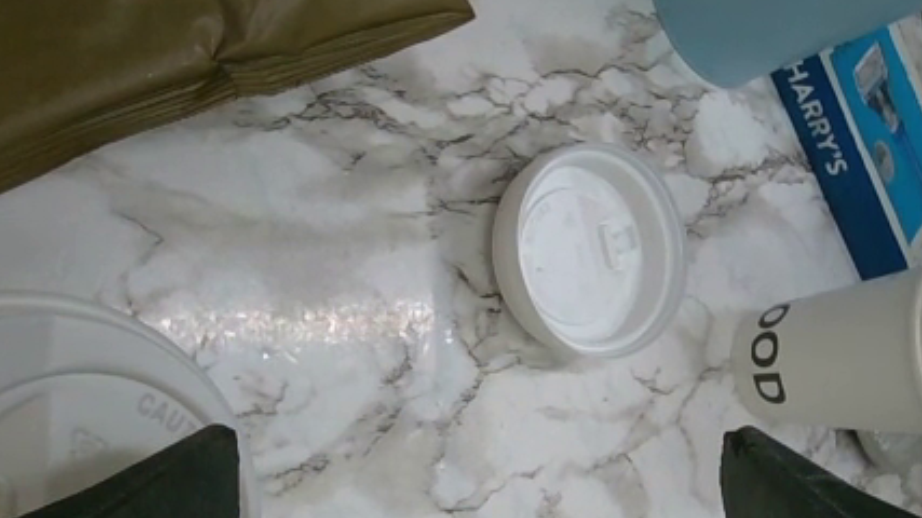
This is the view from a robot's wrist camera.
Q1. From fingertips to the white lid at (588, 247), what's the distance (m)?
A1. 0.228 metres

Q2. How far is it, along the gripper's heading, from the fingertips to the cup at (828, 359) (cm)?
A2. 17.4 centimetres

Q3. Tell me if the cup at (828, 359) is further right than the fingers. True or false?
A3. true

